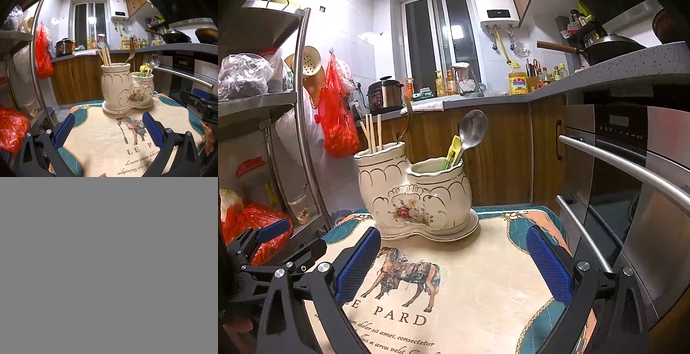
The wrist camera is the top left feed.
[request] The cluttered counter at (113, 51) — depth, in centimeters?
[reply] Roughly 97.7 cm.
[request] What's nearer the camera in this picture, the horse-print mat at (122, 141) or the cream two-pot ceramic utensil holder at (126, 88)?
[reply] The closer one is the horse-print mat.
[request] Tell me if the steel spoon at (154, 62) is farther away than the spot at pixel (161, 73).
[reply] no
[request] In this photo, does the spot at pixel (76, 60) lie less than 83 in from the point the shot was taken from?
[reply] yes
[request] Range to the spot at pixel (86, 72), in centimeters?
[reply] Around 104.4 cm.
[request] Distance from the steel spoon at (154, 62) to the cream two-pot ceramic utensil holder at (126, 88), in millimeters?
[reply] They're about 142 mm apart.
